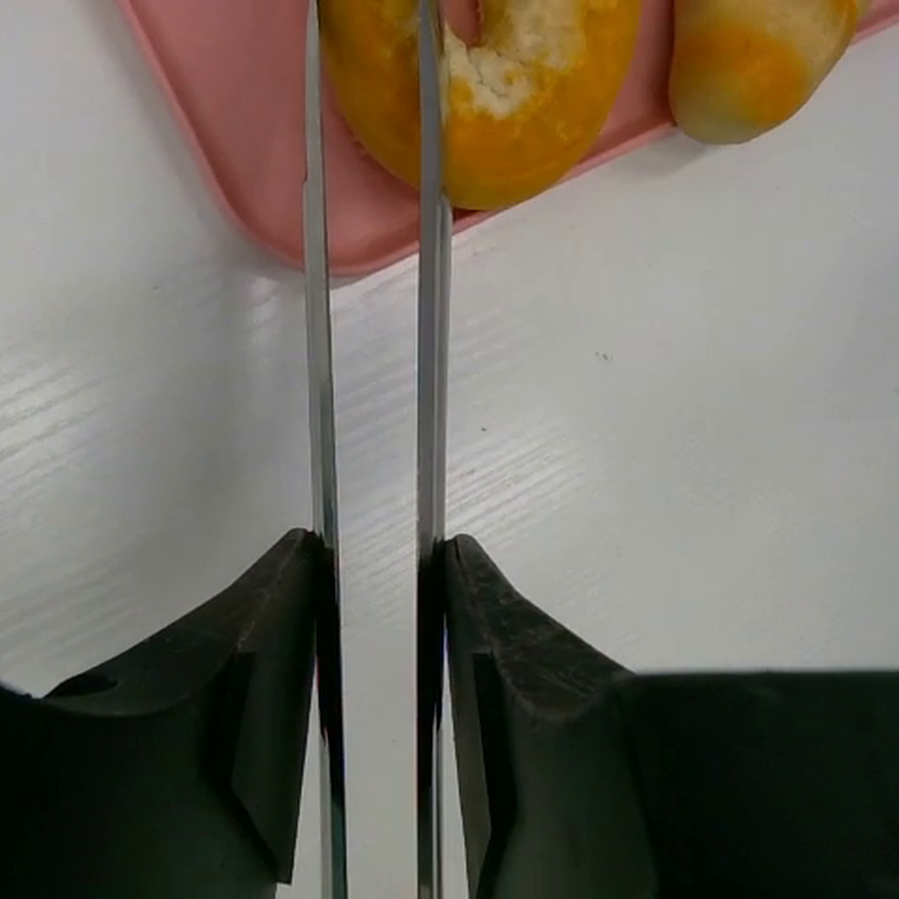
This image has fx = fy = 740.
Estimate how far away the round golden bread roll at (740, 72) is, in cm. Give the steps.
Physical size ≈ 4.3 cm
Edge pixels: (671, 72), (828, 72)
Apparent size = 828 − 671 = 157 px
Distance from the camera = focal length × physical size / apparent size = 740 × 4.3 / 157 = 20.3 cm
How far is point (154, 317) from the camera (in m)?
0.189
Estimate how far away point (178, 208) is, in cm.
18.8
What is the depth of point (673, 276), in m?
0.245
